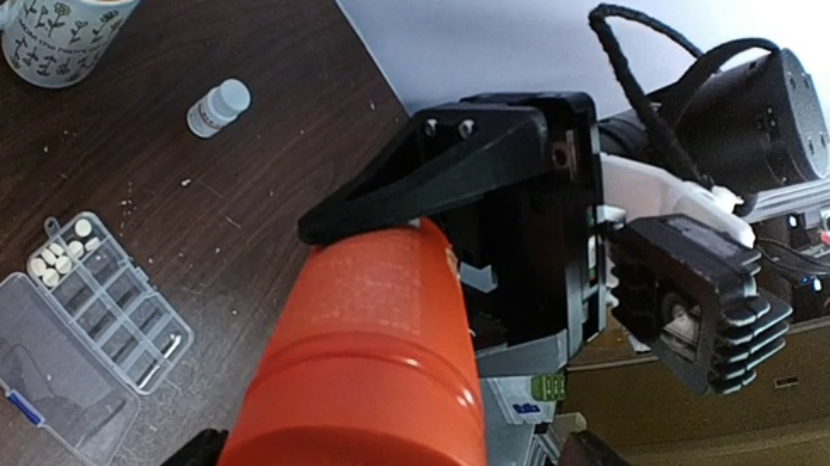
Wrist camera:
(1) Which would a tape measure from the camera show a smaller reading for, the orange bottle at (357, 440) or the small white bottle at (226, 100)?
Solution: the orange bottle
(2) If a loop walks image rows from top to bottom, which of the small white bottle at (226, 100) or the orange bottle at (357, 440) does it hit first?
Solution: the small white bottle
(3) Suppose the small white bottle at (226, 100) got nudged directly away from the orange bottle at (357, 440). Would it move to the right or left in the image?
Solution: left
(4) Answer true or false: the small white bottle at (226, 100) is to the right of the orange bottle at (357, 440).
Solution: false
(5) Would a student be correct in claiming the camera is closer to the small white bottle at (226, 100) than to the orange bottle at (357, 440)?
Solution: no
